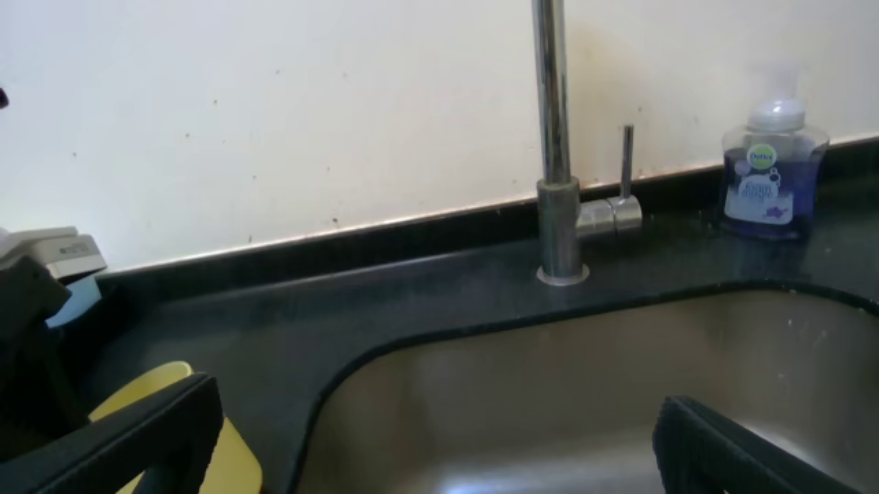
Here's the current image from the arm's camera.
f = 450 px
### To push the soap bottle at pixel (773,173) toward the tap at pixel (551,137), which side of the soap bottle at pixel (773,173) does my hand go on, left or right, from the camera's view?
right

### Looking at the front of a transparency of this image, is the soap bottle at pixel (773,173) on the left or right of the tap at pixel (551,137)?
right

